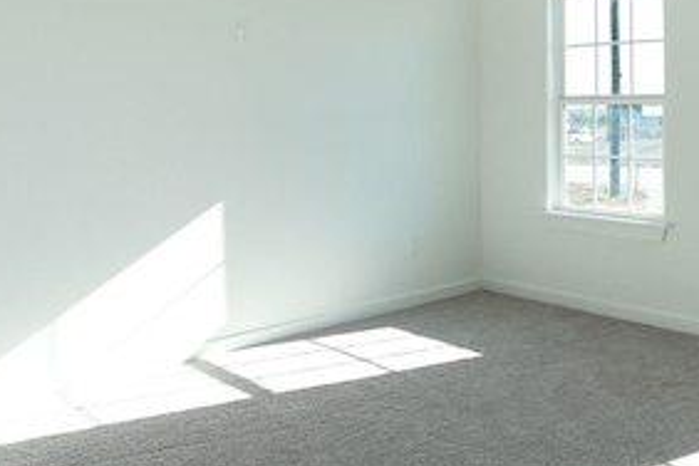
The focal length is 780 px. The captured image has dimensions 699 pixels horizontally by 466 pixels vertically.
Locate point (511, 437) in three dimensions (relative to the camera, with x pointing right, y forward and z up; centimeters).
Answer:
(64, 310, -78)

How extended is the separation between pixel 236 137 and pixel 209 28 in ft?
1.90

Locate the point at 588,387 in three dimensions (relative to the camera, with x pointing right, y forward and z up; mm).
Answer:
(1082, 3525, -699)

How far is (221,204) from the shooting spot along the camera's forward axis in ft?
14.1

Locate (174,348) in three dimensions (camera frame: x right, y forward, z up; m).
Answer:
(-0.81, 4.27, -0.54)

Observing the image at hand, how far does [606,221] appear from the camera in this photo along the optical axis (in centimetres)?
458

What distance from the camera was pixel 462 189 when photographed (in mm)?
5343

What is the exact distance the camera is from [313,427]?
11.1 ft

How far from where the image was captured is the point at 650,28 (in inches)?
169

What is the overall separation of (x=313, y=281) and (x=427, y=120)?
4.14ft

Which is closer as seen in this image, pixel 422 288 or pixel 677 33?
pixel 677 33

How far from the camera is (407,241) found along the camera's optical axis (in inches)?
200

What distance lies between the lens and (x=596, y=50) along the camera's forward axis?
4657 millimetres

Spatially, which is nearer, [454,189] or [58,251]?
[58,251]

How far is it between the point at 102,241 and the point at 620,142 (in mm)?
2860

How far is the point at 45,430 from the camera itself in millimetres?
3582

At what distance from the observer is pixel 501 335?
440 cm

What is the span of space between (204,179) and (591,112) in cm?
233

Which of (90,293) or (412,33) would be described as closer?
(90,293)

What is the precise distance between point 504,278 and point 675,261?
1.36 metres

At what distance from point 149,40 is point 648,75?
8.92 ft
